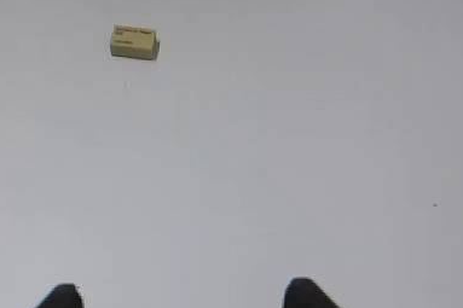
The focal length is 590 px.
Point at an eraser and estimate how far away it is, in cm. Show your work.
Position in the image: (132, 41)
Opposite edges: (112, 39), (158, 45)
Span in the image = √((158 − 112)² + (45 − 39)²) = 46 px
Physical span ≈ 3.4 cm
Distance = focal length × physical span ÷ span in the image = 590 × 3.4 ÷ 46 = 43.6 cm
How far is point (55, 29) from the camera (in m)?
0.450
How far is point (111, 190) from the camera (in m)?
0.380
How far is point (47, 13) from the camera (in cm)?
45.9
